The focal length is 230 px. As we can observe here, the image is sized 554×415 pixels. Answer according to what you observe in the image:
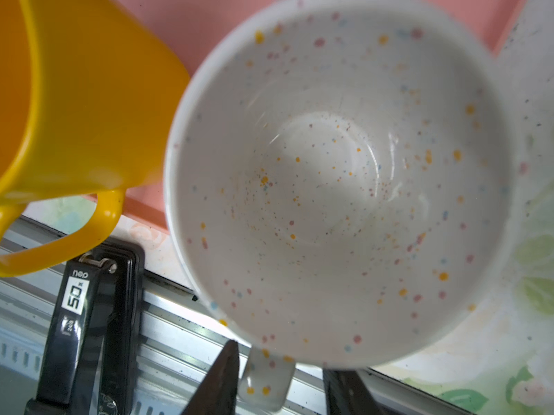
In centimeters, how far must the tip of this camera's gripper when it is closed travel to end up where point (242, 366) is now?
8.5

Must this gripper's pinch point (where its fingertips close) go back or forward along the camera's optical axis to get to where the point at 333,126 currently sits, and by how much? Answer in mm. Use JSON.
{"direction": "forward", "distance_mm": 30}

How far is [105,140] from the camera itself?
82 mm

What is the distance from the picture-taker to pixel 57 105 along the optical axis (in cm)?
6.3

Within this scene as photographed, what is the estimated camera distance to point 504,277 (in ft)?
0.484

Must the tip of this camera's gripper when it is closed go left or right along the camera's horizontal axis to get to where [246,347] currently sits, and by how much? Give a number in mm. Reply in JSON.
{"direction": "left", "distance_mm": 22}

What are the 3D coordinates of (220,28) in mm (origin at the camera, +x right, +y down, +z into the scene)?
(-33, -98, 142)

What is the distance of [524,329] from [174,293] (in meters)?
0.251

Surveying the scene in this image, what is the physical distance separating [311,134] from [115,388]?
0.775ft

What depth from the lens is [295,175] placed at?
132 millimetres

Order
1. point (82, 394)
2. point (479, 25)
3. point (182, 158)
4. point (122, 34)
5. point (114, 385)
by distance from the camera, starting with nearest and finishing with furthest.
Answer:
point (182, 158)
point (122, 34)
point (479, 25)
point (82, 394)
point (114, 385)

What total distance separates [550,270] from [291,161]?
0.583 ft

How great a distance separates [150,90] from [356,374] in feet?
0.403

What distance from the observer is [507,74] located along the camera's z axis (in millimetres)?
131

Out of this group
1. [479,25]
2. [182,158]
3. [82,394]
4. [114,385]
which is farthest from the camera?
[114,385]

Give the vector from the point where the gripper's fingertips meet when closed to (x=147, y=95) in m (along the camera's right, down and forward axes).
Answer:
(-0.052, -0.096, 0.004)

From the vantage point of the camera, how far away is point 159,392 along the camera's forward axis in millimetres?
195

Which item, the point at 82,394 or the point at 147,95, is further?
the point at 82,394

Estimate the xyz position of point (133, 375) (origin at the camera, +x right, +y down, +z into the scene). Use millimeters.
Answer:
(-120, 132, 191)

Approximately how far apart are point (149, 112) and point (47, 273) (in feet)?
0.614

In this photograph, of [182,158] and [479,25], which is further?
[479,25]

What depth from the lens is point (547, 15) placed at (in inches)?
4.90

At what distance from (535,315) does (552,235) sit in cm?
5.2

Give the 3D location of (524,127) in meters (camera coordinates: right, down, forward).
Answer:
(0.143, -0.043, 0.134)

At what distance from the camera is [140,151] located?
0.101 m

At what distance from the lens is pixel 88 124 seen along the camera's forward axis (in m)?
0.073
